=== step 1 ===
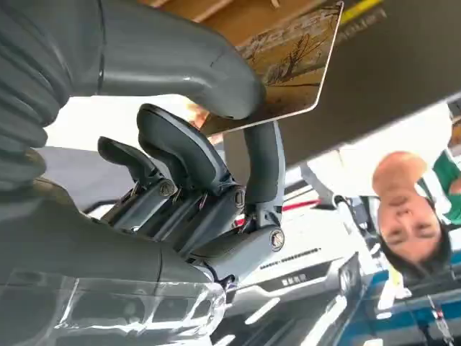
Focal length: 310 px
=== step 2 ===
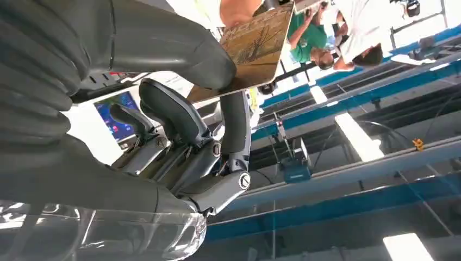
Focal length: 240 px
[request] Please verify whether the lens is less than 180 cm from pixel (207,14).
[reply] yes
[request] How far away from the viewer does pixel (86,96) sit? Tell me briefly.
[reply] The depth of pixel (86,96) is 126.7 cm.
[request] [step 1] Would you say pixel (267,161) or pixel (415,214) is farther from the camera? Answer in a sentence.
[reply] In terms of distance to the camera, between pixel (267,161) and pixel (415,214) the larger belongs to pixel (415,214).
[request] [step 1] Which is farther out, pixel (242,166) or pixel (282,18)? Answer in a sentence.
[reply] Between pixel (282,18) and pixel (242,166), the one that lies farther from the camera is pixel (242,166).
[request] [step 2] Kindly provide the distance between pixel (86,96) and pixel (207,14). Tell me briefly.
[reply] The distance from pixel (86,96) to pixel (207,14) is 83.9 cm.
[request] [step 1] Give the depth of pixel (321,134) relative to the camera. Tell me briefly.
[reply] The distance between the lens and pixel (321,134) is 28.8 cm.
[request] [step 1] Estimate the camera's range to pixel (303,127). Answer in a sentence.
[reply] From where the picture was taken, pixel (303,127) is about 30.2 cm away.
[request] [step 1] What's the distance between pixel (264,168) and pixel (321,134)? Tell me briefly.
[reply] Between pixel (264,168) and pixel (321,134), the distance is 16.9 cm.
